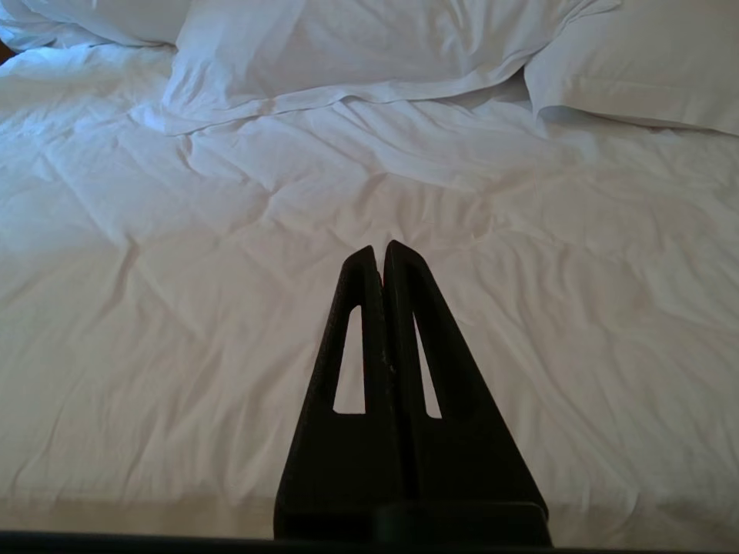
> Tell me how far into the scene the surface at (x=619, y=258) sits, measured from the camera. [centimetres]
It's about 59.2cm away.
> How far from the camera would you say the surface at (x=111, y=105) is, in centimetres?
Around 86.4cm.
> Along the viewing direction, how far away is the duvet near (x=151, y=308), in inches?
Around 20.3in.
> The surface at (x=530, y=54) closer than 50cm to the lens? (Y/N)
N.
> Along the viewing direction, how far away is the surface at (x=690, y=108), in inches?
Roughly 31.2in from the viewpoint.
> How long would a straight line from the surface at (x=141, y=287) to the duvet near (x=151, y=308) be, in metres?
Straight line: 0.037m.
